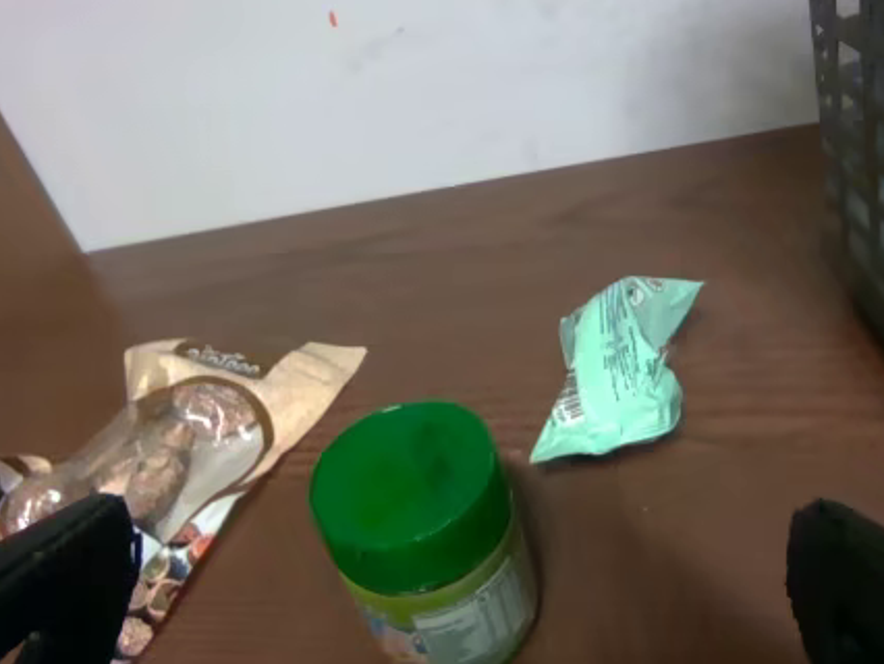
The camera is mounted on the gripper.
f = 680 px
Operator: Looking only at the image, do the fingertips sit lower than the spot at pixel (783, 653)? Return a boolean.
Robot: false
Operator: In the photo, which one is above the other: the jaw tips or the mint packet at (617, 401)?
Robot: the mint packet at (617, 401)
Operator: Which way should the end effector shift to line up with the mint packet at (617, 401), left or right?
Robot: right
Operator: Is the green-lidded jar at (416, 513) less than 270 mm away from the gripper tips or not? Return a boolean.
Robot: true
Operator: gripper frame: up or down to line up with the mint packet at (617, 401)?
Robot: down
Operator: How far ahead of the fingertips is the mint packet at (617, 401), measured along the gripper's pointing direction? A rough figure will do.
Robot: ~7 in
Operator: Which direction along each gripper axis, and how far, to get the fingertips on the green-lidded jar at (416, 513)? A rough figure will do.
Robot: left: 1 in, down: 3 in, forward: 4 in
